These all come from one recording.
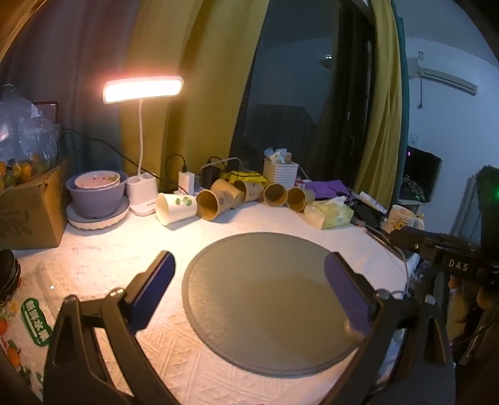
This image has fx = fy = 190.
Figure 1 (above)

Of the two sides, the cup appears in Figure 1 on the left.
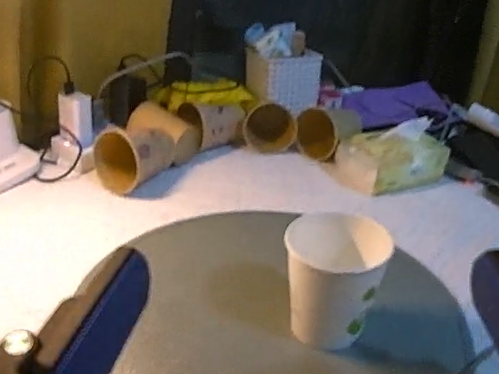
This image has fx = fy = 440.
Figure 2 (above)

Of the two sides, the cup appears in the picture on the right.
